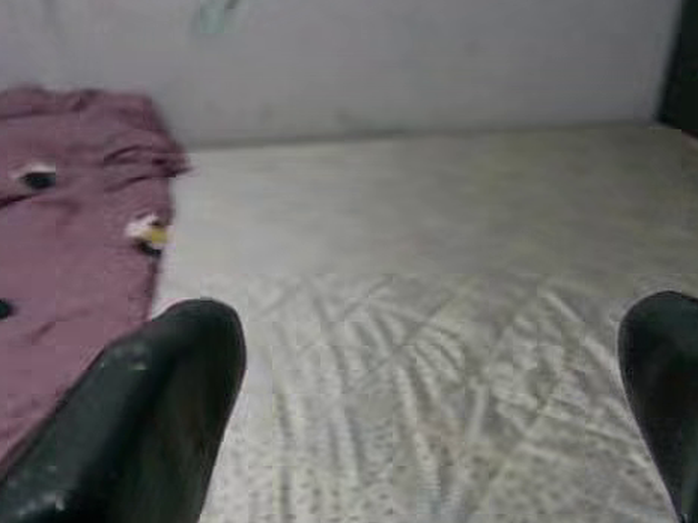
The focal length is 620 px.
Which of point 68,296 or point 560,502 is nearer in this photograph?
point 560,502

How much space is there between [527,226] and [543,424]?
1.575 ft

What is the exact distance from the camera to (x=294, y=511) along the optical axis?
52.7 cm

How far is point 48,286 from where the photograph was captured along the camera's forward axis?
0.829m

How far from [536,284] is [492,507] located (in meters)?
0.405

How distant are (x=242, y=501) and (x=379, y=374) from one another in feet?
0.704

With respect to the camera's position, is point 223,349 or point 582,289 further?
point 582,289

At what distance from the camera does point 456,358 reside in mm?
713

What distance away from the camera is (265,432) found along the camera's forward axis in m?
0.614

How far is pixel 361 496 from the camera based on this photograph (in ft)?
1.766

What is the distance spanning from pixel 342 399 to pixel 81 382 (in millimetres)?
596

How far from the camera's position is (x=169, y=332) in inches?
3.25

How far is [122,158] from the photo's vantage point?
1154 millimetres

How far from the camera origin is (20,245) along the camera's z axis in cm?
92.4

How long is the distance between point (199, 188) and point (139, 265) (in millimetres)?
318

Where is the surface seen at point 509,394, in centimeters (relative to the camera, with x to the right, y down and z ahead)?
(17.6, 14.7, 65.3)

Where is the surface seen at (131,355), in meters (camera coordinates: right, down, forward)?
(-0.026, 0.012, 0.076)

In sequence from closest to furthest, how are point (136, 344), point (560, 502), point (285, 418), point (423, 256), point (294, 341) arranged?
1. point (136, 344)
2. point (560, 502)
3. point (285, 418)
4. point (294, 341)
5. point (423, 256)

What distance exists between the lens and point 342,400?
0.651m

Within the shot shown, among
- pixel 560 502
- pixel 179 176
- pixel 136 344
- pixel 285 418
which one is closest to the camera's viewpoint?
pixel 136 344

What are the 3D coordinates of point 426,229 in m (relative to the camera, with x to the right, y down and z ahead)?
(0.129, -0.052, 1.013)

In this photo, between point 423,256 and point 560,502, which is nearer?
point 560,502

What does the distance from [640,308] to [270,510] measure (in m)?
0.497
